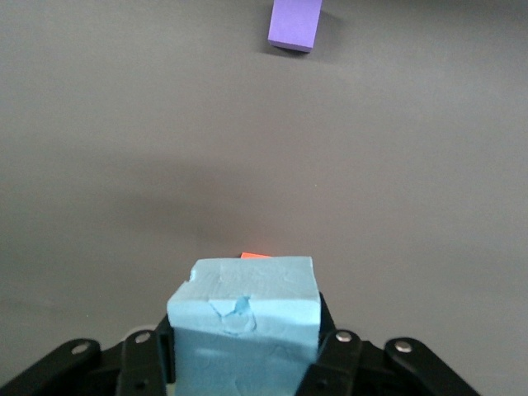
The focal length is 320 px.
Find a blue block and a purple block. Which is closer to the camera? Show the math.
Blue block: pixel (244, 317), depth ≈ 12.9 cm
Purple block: pixel (294, 16), depth ≈ 41.2 cm
Depths: 12.9 < 41.2
Closer: blue block
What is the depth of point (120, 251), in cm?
61.2
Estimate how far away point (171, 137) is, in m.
0.536
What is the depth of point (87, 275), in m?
0.635
